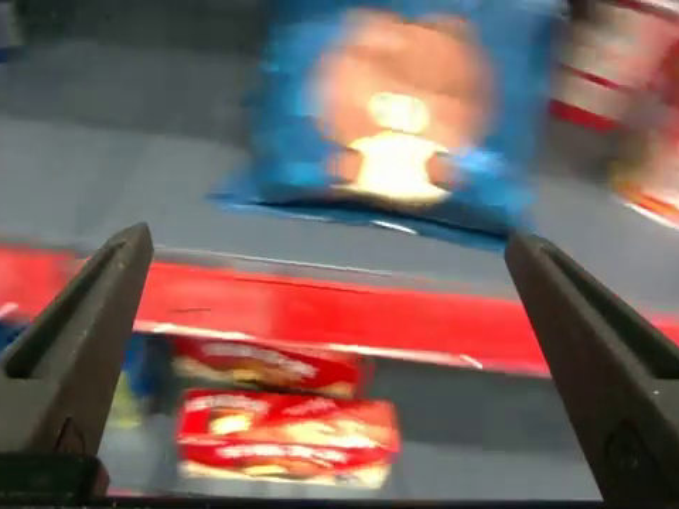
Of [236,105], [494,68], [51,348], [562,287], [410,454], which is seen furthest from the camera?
[410,454]

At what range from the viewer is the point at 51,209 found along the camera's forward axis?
10.36 inches

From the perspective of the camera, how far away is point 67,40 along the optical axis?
425 mm

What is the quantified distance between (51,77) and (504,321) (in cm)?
40.2

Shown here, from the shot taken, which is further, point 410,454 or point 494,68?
point 410,454

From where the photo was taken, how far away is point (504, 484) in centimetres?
61.4

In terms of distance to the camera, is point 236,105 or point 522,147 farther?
point 236,105

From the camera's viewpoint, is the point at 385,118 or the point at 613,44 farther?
the point at 613,44

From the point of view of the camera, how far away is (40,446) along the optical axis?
0.208 feet

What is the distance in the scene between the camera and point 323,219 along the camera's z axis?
292mm

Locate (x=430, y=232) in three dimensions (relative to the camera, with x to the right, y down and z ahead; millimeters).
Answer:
(57, -14, 299)

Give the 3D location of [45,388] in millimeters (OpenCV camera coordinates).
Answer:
(-46, 21, 69)

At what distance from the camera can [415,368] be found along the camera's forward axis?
0.70m

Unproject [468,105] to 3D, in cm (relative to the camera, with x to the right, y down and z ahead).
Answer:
(6.8, -7.9, 25.1)

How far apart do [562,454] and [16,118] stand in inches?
29.10

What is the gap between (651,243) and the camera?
32.2 centimetres

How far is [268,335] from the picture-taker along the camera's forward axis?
0.873 ft

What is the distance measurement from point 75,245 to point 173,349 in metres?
0.43

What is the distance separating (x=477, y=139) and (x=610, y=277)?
12.3 cm

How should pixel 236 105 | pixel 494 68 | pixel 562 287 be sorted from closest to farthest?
pixel 562 287 → pixel 494 68 → pixel 236 105

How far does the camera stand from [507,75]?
0.809 feet

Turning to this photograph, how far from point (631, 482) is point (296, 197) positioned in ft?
0.70

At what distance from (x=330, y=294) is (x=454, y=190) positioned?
91 mm
